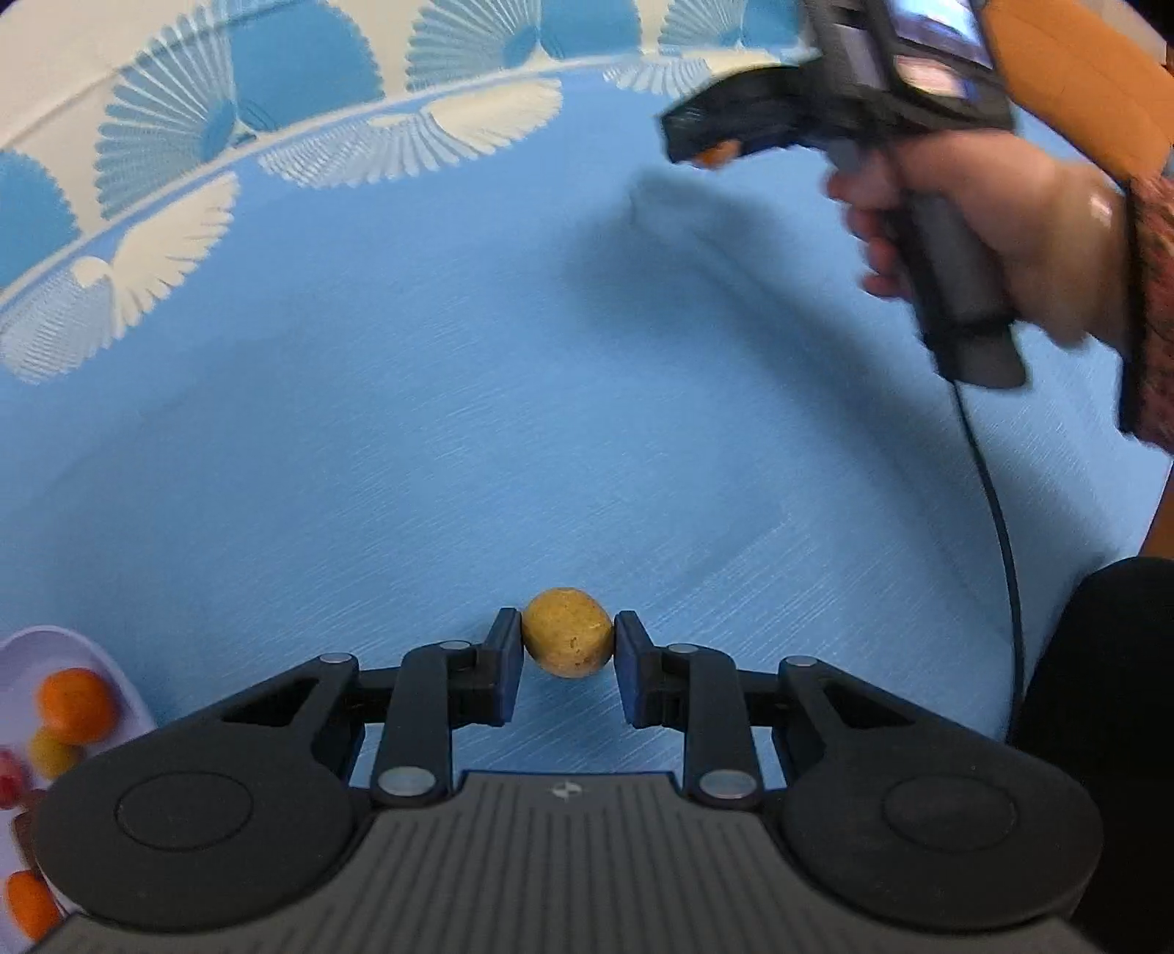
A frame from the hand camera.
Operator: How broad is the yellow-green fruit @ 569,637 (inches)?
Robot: 1.0 inches
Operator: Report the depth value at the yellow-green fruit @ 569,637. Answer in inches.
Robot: 5.5 inches
